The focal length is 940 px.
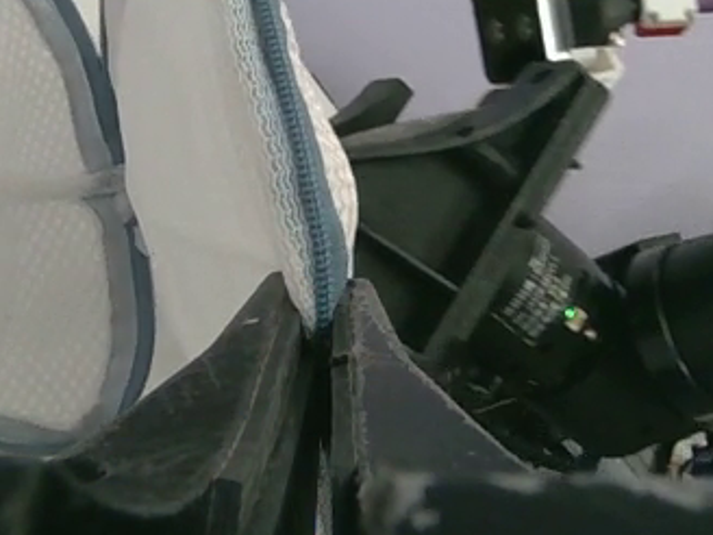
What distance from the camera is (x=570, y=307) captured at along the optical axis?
322mm

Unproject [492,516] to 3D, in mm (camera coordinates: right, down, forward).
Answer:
(5, 8, 33)

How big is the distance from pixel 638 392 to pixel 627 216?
0.463 m

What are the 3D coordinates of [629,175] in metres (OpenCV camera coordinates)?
(0.217, -0.074, 0.747)

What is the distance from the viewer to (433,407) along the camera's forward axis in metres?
0.092

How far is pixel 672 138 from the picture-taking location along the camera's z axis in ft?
2.359

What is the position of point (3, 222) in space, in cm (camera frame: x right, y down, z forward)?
(-13.7, -1.8, 36.3)

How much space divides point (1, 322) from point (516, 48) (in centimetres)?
21.7

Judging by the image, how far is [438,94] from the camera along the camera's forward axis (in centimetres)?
73.1

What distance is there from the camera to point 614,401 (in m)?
0.336

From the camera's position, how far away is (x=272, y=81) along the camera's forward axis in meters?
0.131

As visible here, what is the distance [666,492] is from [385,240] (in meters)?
0.231

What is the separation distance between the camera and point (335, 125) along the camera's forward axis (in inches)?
13.29

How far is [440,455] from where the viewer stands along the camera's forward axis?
80 millimetres

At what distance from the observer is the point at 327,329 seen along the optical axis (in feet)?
0.412

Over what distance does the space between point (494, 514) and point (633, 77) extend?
27.87 inches
